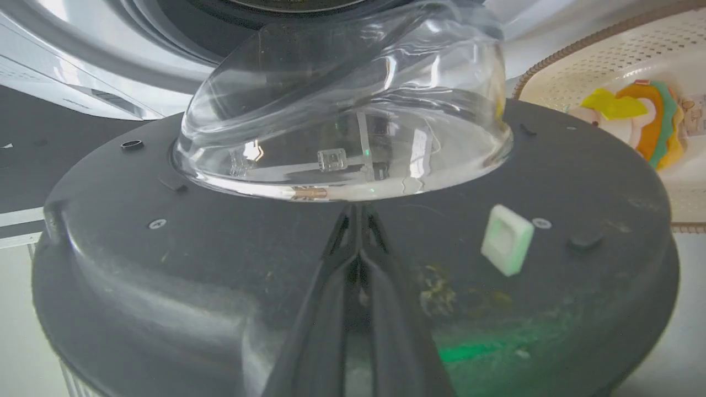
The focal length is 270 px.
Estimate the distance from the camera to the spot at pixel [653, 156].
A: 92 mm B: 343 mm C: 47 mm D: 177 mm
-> B: 343 mm
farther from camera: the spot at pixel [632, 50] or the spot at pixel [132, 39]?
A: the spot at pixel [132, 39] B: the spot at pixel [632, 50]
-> B: the spot at pixel [632, 50]
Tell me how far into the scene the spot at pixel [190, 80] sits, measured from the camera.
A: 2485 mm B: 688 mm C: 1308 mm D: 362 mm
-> D: 362 mm
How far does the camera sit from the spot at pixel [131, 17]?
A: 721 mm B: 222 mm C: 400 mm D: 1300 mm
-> B: 222 mm
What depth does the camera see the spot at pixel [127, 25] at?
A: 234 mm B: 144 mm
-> A: 234 mm
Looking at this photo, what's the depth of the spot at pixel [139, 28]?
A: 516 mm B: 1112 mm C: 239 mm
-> C: 239 mm
